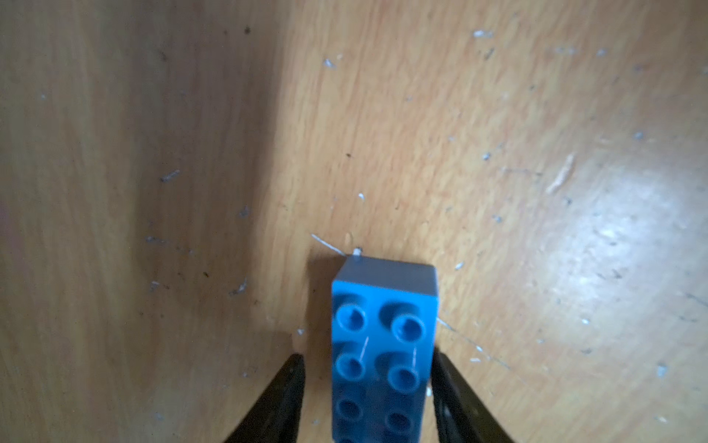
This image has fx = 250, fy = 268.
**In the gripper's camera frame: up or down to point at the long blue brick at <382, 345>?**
Up

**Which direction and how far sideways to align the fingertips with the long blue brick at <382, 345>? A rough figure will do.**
Right: 6mm

